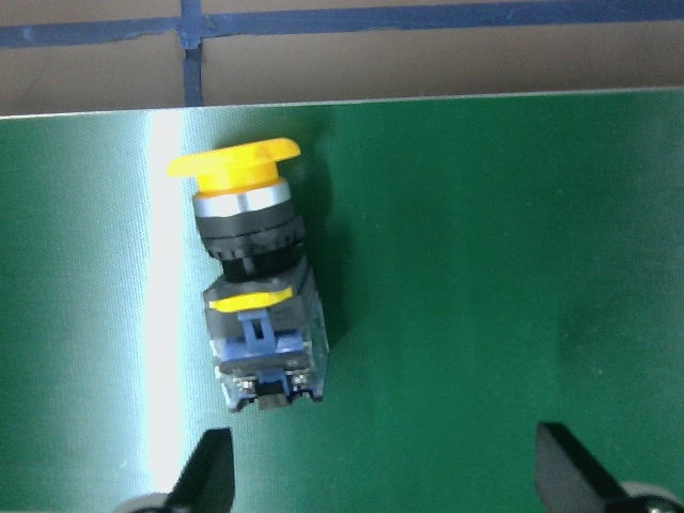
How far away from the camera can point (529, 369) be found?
175 millimetres

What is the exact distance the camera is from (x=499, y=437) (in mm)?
179

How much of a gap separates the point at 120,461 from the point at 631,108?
0.22 meters

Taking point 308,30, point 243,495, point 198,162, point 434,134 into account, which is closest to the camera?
point 198,162

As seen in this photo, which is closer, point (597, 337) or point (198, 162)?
point (198, 162)

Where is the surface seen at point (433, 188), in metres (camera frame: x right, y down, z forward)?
(0.030, -0.023, 0.166)

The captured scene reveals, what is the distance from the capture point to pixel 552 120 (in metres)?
0.16

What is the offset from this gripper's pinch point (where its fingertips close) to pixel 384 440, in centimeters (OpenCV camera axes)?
(0.3, 1.0, 2.2)

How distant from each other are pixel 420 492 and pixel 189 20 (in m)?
0.22

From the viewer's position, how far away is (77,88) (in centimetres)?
23.4

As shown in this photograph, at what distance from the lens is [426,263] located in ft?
0.56

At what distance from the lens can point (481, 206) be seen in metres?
0.17

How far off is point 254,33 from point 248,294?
0.14m

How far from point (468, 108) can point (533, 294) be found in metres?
0.07

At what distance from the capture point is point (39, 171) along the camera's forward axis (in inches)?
6.76

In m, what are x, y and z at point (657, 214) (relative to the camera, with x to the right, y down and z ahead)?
(0.104, -0.014, 0.164)

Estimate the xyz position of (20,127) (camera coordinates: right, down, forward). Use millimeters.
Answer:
(-111, -44, 169)

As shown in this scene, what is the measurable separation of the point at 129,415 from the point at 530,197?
0.16m

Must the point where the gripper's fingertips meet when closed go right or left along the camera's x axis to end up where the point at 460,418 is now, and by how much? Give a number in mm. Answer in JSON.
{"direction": "right", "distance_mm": 30}

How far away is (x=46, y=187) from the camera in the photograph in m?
0.17

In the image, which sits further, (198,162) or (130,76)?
(130,76)

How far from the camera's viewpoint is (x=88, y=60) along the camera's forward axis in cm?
23.2

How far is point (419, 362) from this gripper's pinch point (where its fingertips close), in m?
0.03

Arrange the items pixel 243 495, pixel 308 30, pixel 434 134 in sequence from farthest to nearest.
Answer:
pixel 308 30, pixel 243 495, pixel 434 134

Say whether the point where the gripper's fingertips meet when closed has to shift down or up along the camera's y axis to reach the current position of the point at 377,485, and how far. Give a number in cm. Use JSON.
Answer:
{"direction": "down", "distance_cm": 2.7}

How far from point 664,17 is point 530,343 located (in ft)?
0.53

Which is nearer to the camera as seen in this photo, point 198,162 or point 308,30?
point 198,162
